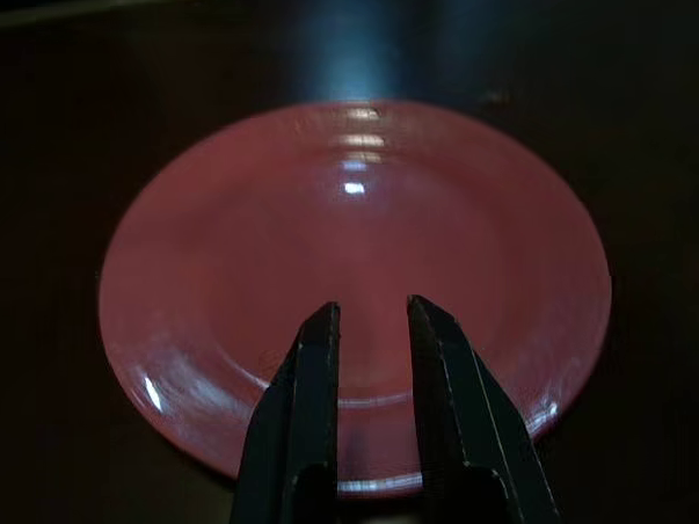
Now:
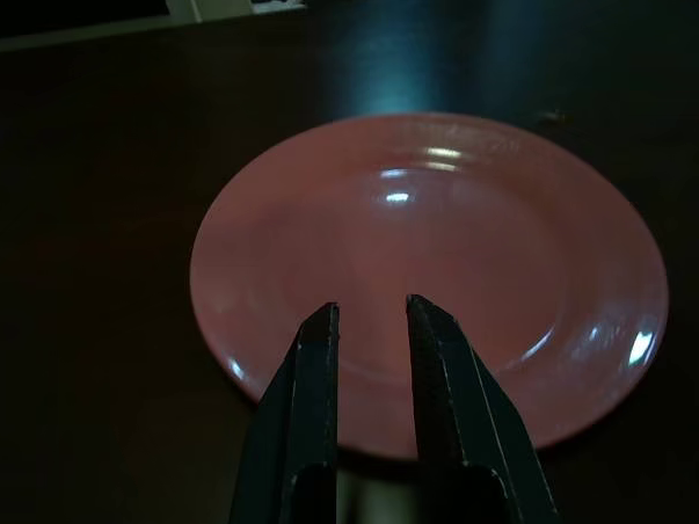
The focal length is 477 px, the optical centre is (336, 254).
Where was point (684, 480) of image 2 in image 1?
[628, 479]
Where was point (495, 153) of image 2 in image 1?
[440, 143]
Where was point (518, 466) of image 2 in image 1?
on the gripper
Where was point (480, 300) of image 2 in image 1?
hidden
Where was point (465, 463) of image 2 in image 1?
on the gripper
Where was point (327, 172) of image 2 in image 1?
[265, 169]
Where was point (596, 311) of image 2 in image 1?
[542, 309]
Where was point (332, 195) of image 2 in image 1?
[271, 194]
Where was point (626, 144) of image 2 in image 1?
[572, 127]
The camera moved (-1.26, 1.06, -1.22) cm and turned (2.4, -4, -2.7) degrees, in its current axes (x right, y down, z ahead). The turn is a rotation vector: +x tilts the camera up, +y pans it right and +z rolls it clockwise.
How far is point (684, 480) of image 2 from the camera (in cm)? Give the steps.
Same point in image 1: (628, 479)
Lens distortion: small
With the camera's turn undone = (628, 479) rotated by (-2.4, 4, 2.7) degrees = (671, 531)
Shift in y = 531 - 480 = 51 px
Pixels from centre = 531 - 254 = 277 px
Depth = (focal length · move down - pixels from centre · move ahead) / shift = (477 · 1.06 - 277 · (-1.22)) / 51 = (505.62 - (-337.94)) / 51 = 843.56 / 51 = 16.5 cm
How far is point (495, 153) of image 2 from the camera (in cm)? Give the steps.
Same point in image 1: (440, 143)
Lens distortion: small
With the camera's turn undone = (440, 143) rotated by (-2.4, 4, 2.7) degrees = (479, 168)
Shift in x = 479 - 495 = -16 px
Pixels from centre = 479 - 336 = 143 px
Depth = (focal length · move right - pixels from centre · move ahead) / shift = (477 · (-1.26) - 143 · (-1.22)) / (-16) = (-601.02 - (-174.46)) / (-16) = -426.56 / (-16) = 26.7 cm
